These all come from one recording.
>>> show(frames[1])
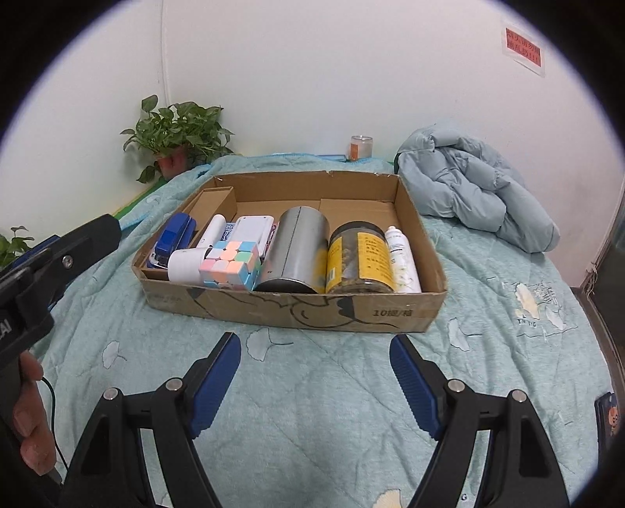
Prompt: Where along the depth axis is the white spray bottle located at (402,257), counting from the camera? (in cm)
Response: 32.0 cm

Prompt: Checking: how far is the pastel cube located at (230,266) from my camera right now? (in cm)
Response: 25.4 cm

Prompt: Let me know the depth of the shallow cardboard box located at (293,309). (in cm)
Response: 27.1 cm

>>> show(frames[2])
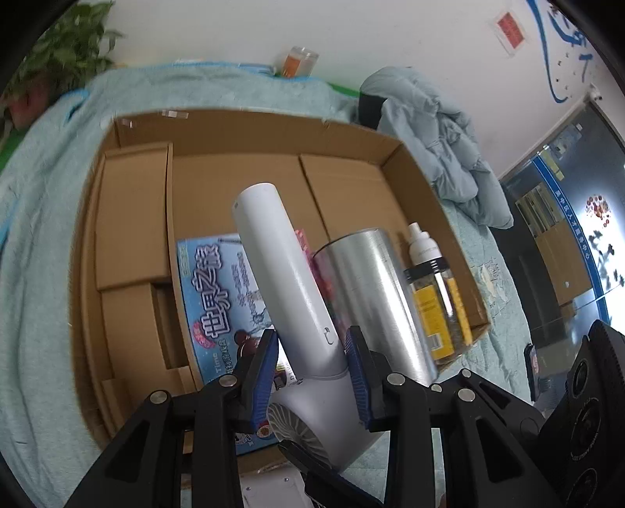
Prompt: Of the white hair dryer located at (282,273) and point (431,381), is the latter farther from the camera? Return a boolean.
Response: True

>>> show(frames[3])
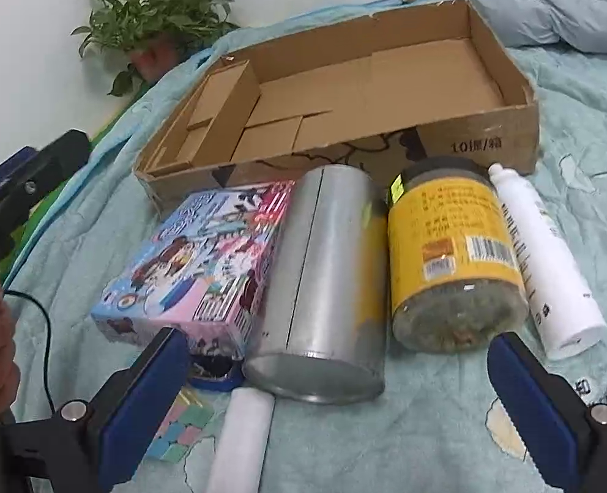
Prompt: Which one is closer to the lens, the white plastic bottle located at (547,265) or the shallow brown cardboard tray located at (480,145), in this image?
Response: The white plastic bottle

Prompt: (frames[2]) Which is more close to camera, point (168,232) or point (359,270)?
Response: Point (168,232)

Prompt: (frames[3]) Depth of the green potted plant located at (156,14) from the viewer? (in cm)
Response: 77.9 cm

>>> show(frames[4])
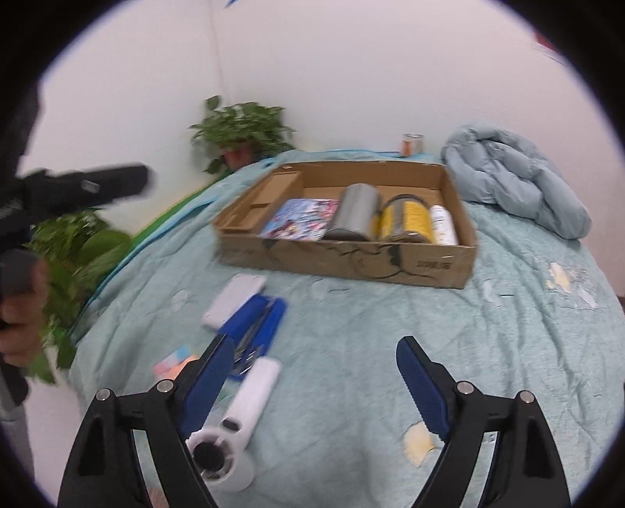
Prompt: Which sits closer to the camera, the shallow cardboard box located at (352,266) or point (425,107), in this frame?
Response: The shallow cardboard box located at (352,266)

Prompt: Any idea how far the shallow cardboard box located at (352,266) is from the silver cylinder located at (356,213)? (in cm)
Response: 7.6 cm

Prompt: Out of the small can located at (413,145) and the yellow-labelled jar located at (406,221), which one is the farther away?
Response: The small can

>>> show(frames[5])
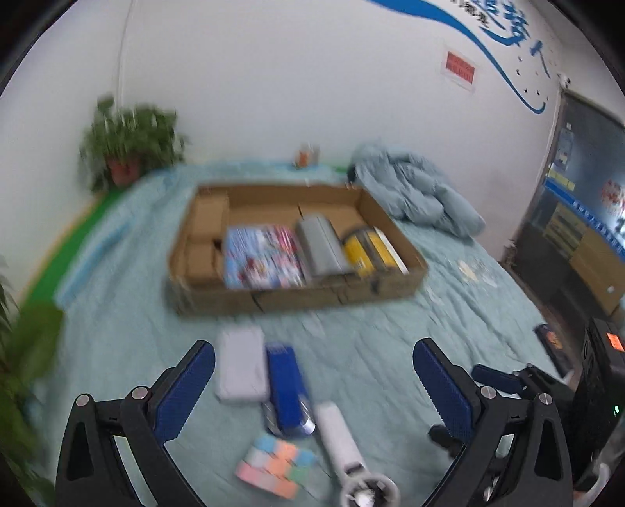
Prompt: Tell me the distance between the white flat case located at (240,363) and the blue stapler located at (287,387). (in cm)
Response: 7.4 cm

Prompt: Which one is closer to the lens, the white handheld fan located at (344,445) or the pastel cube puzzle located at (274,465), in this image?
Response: The pastel cube puzzle

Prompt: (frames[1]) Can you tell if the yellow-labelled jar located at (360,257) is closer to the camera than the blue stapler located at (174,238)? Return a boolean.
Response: True

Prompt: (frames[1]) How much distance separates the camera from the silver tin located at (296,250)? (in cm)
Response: 28.2 cm

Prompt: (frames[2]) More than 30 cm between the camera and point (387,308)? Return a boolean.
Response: False

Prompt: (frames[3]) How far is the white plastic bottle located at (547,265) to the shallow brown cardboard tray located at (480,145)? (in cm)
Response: 12.8 cm

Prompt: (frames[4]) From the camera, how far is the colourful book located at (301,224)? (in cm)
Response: 42.6 cm

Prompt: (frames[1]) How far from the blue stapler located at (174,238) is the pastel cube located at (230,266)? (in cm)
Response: 13.7 cm

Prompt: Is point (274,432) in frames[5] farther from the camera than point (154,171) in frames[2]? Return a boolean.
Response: True

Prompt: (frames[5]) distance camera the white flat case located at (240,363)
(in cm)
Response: 28.4 cm

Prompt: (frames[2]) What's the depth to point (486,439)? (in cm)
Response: 4.7 cm

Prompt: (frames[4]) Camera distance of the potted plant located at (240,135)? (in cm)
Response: 80.9 cm

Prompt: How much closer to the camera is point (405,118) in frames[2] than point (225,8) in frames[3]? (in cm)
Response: 55.4 cm

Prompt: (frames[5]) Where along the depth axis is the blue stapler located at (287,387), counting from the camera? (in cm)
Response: 25.0 cm

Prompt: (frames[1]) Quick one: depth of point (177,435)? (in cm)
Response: 4.7 cm

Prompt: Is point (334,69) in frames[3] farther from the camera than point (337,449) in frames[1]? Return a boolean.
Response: True

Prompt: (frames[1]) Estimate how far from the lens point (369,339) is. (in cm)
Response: 28.5 cm

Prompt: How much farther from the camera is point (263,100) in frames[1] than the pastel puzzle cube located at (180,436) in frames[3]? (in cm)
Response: 54.4 cm

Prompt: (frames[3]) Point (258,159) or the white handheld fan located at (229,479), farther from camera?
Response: Point (258,159)

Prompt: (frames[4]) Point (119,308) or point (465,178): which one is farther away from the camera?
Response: Point (465,178)

